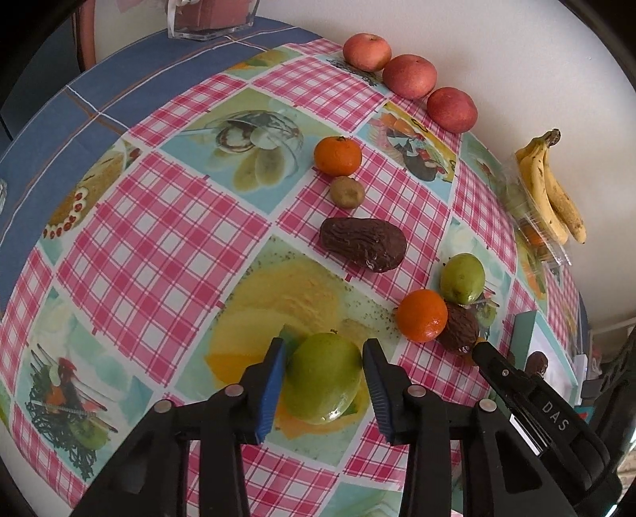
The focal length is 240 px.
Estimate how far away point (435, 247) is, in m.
0.199
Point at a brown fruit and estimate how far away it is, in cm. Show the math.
Pixel: (345, 191)
Edge pixels: (329, 192), (364, 192)
Size in pixels = 364 - 329 = 35 px
Physical size ≈ 2.5 cm
Depth = focal length * physical size / size in pixels = 240 * 2.5 / 35 = 17.1 cm
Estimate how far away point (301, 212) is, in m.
0.166
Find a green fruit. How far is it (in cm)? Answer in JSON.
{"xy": [321, 385], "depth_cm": 10.7}
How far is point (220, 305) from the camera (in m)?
0.134
